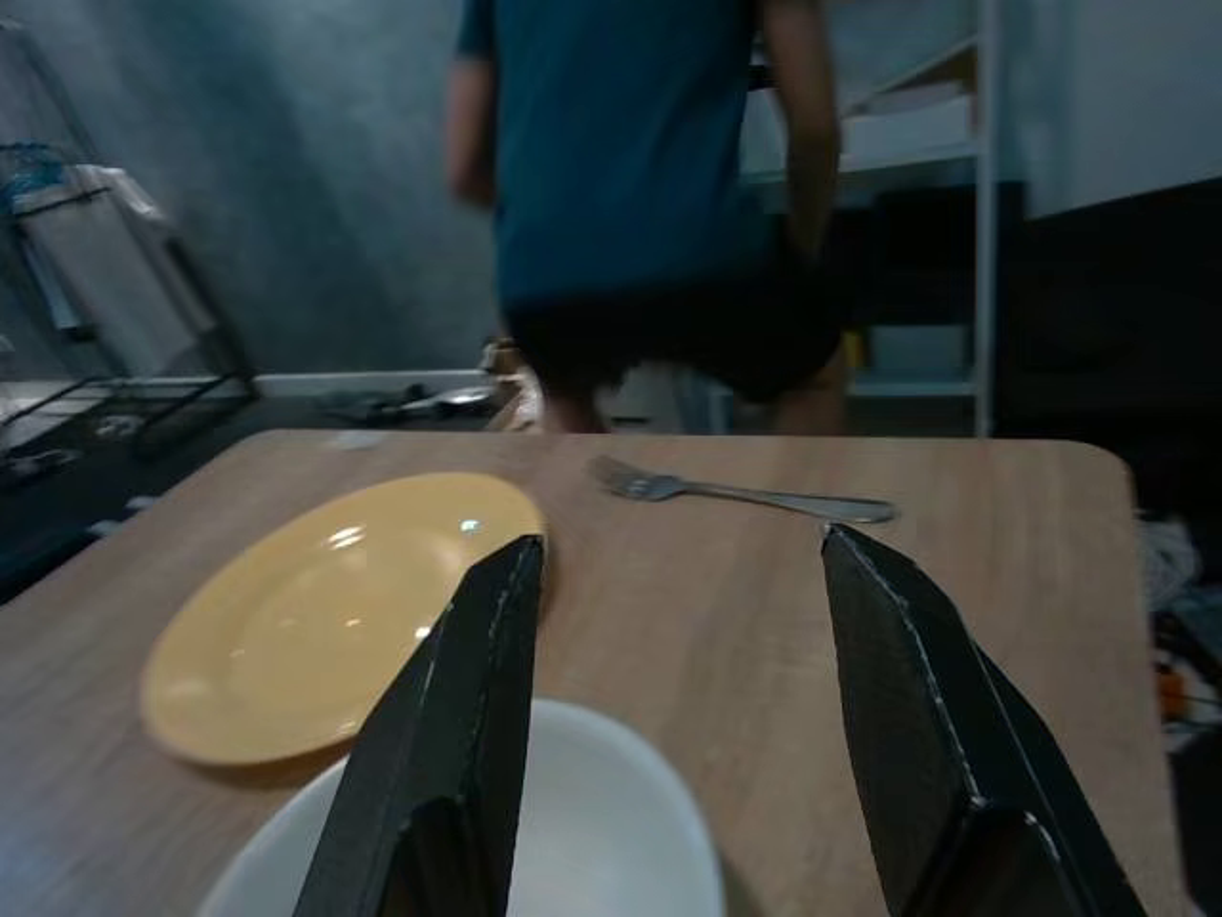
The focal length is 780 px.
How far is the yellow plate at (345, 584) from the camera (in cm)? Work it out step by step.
Actual span ≈ 21.4 cm
Endpoints: (185, 761), (449, 472)
Apparent span = √((449 - 185)² + (761 - 472)²) = 391 px
Distance from the camera = focal length · actual span / apparent span = 780 · 21.4 / 391 = 42.7 cm
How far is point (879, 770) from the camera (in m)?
0.086
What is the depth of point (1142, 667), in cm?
29.1
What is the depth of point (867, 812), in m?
0.088
